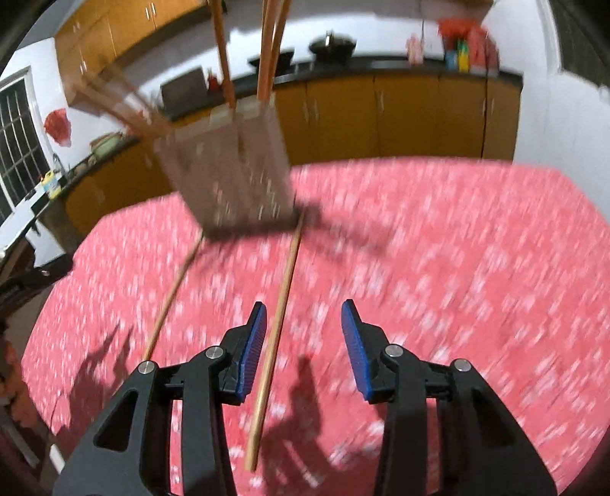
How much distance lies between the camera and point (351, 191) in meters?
0.325

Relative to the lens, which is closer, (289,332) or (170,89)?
(289,332)

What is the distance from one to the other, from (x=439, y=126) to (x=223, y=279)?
1541mm

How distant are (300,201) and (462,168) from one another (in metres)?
0.298

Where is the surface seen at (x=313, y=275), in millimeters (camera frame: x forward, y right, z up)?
(229, 8, -27)

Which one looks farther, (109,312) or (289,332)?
(109,312)

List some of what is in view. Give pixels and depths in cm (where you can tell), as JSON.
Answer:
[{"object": "window", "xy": [19, 134]}, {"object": "red patterned tablecloth", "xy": [439, 248], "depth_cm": 22.2}, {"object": "brown slotted utensil holder", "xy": [236, 172], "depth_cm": 22.8}]

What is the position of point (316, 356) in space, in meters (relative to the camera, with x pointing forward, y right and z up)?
(0.170, 0.009, -0.084)

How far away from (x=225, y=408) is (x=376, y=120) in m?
1.446

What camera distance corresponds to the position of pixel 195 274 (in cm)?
26.0

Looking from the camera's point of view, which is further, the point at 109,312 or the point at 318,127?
the point at 318,127

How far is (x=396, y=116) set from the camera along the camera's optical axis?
1163 millimetres

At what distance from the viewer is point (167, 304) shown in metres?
0.232

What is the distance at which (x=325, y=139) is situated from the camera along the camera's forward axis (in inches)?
50.97

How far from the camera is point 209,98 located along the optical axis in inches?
49.33

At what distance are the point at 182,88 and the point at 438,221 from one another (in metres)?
2.074

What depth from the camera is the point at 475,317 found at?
0.157 meters

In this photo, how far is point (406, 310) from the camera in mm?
182
